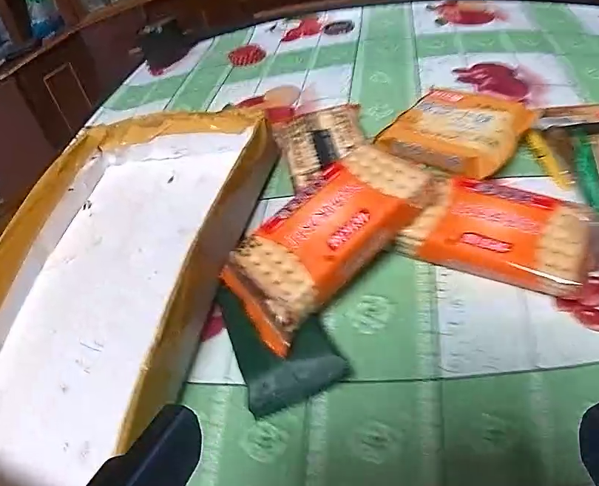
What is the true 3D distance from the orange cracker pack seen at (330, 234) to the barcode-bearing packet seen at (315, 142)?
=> 10.8 centimeters
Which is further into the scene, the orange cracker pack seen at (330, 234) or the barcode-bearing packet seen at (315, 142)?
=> The barcode-bearing packet
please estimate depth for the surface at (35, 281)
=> 31.6 centimeters
